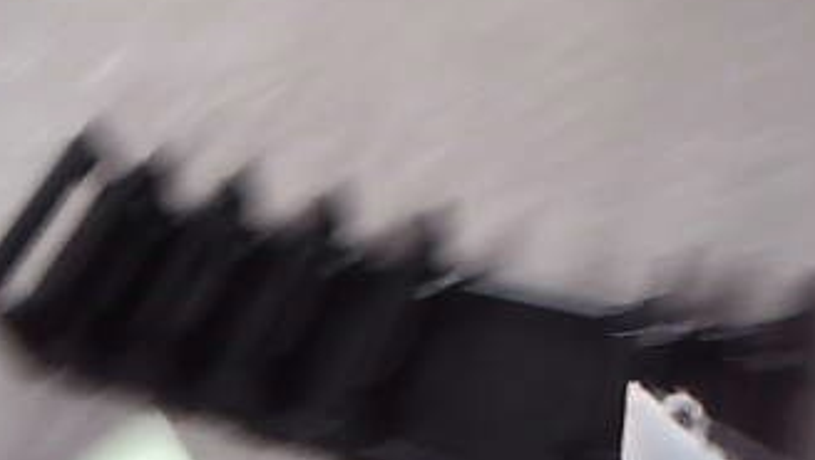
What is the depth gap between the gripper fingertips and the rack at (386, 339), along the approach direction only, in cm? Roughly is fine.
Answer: ~36 cm
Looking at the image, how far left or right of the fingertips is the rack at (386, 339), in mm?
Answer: right by 40 mm
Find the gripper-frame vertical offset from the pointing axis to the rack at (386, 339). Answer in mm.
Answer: down by 186 mm
